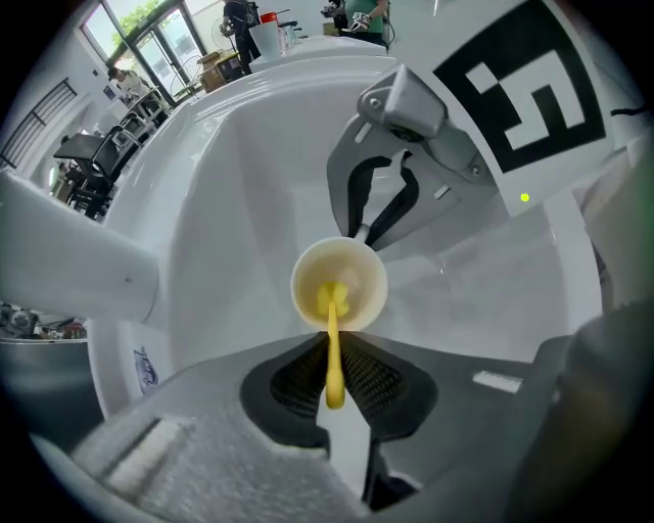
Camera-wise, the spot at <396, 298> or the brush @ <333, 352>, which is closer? The brush @ <333, 352> is in front.
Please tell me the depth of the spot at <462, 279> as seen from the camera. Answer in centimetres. I'd say 19.3 centimetres.
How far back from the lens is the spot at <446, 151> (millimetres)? Somewhere near 63 millimetres.
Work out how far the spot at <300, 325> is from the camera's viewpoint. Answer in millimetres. The camera is 197 millimetres from the spot at <300, 325>.
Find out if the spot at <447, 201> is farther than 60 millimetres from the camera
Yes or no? Yes
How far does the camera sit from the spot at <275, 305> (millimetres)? That's 182 millimetres.
